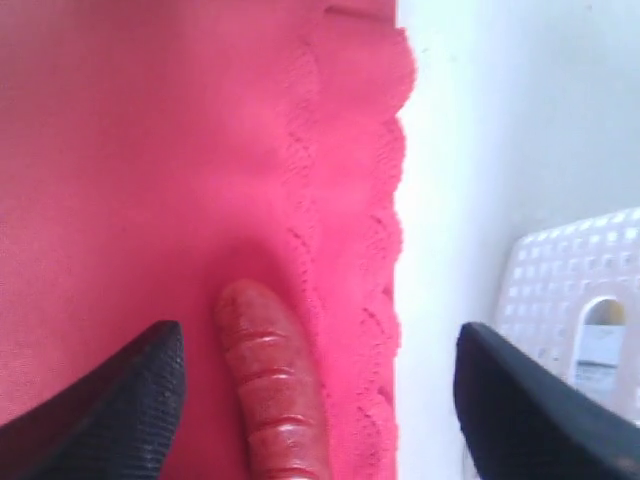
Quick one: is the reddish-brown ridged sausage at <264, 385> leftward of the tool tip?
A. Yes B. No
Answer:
A
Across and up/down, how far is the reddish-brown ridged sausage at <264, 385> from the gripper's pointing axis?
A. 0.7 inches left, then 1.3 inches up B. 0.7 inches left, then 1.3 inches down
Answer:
B
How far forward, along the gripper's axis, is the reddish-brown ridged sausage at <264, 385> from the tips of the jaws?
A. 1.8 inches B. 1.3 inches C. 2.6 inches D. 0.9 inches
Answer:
B
